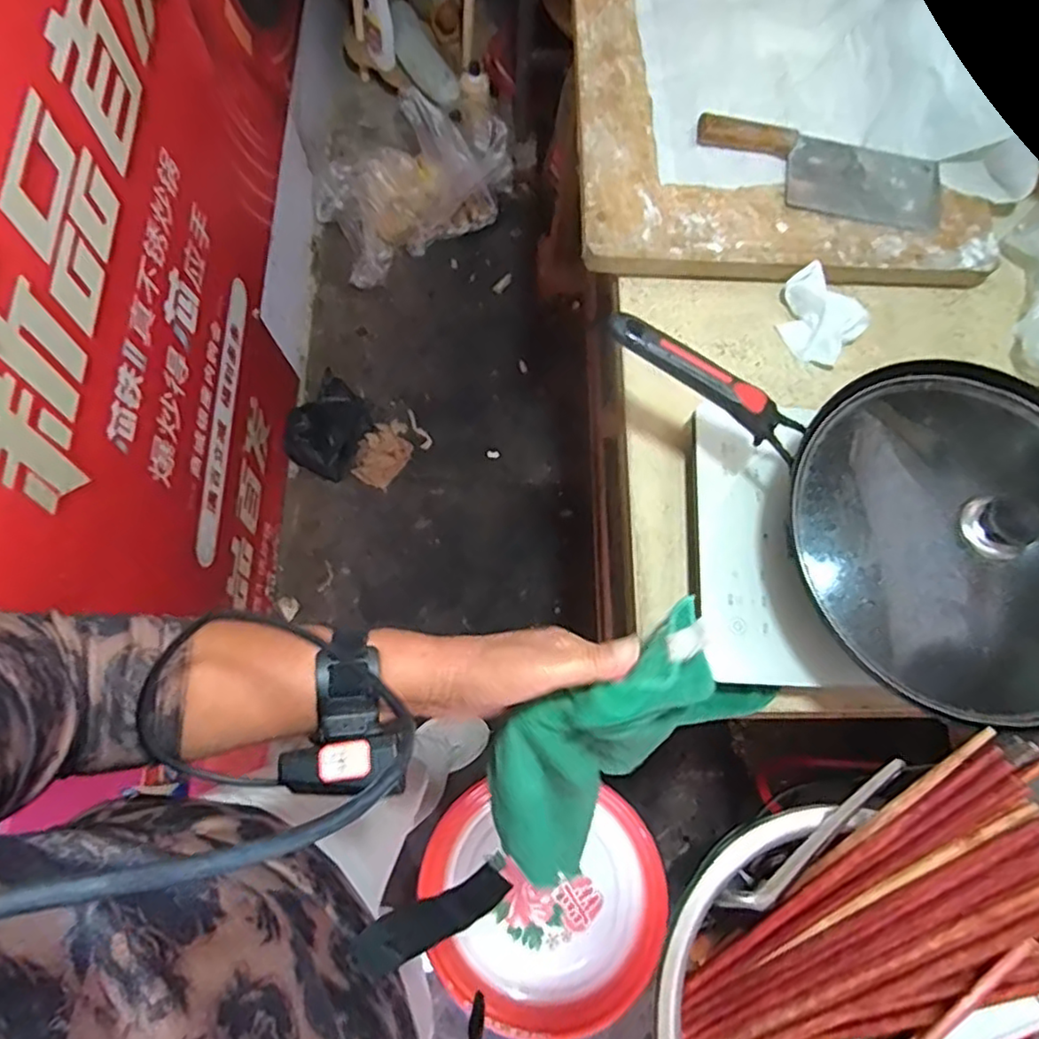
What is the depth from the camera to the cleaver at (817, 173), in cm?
76.0
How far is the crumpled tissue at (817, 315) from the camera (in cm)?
73.4
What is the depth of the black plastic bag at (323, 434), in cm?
147.4
